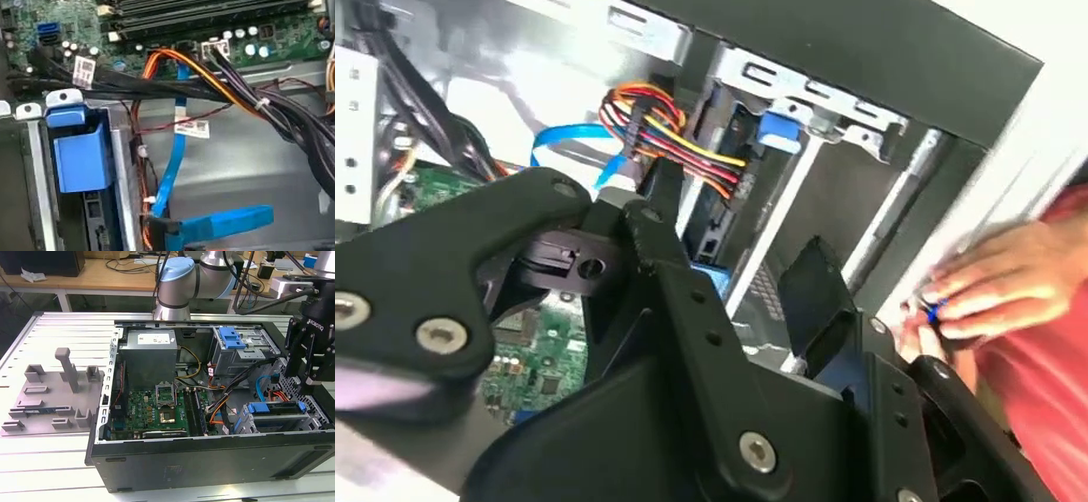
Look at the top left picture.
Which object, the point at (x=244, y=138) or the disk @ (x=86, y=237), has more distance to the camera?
The point at (x=244, y=138)

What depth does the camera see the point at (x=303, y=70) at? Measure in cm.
Around 34.3 cm

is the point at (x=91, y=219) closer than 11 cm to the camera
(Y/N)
N

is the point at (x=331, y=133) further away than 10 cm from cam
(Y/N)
Y

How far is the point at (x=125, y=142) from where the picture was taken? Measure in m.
Around 0.227 m

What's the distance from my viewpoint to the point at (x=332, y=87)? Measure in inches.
Around 12.4 in

